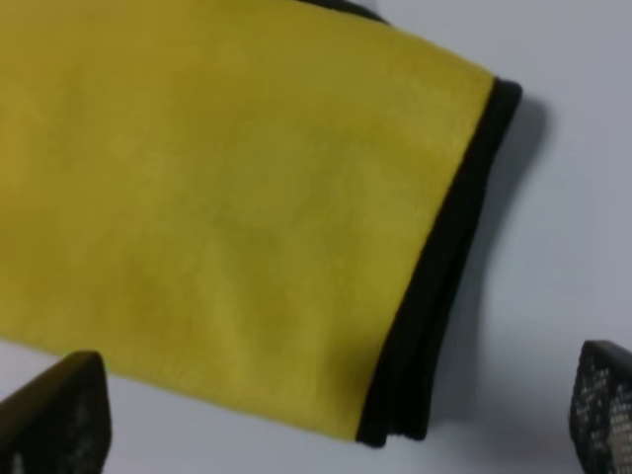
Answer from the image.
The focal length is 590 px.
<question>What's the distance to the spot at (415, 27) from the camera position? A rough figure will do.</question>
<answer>21 centimeters</answer>
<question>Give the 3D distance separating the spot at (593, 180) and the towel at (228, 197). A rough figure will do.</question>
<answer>12 centimeters</answer>
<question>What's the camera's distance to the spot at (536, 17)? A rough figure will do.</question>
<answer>20 centimeters</answer>
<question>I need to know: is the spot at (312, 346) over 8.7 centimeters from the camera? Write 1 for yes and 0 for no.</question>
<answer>1</answer>
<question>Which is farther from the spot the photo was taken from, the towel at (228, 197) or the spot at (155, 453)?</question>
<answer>the spot at (155, 453)</answer>
